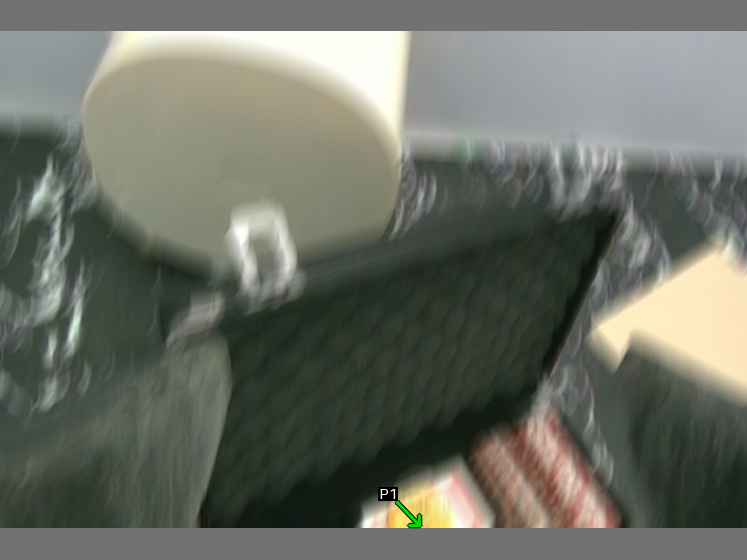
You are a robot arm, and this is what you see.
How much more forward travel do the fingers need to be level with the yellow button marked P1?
Only counting the approach direction, the yellow button marked P1 is forward of the fingertip plane by 3.2 inches.

